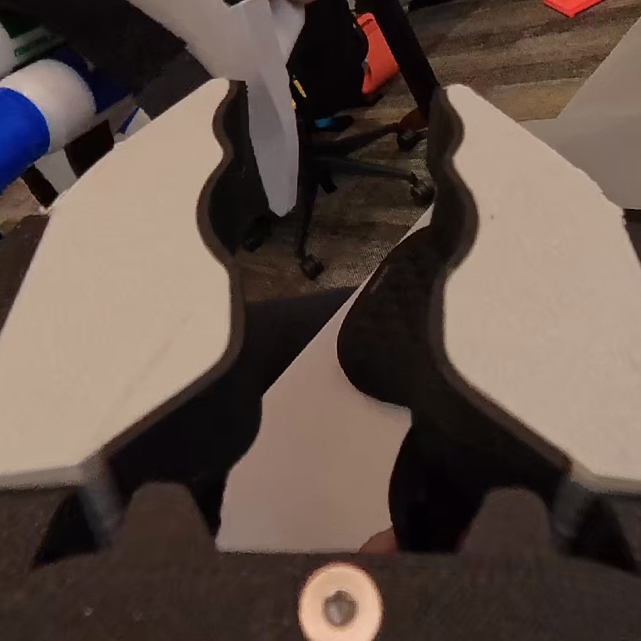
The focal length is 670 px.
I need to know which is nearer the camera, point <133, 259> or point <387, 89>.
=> point <133, 259>
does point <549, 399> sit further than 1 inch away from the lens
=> yes
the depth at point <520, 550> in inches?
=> 2.5 inches
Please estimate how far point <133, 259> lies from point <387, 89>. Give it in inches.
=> 111.4 inches
